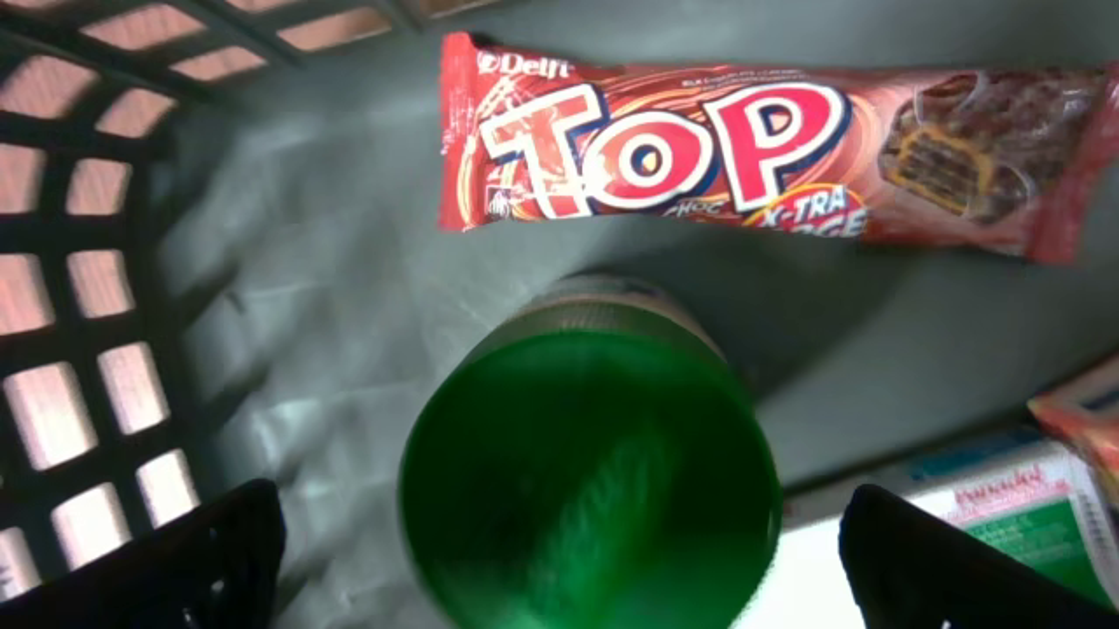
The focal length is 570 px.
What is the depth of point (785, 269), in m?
0.17
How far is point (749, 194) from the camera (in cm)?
14.5
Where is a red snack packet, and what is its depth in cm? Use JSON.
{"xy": [883, 156], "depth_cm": 14.4}
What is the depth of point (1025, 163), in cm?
14.5
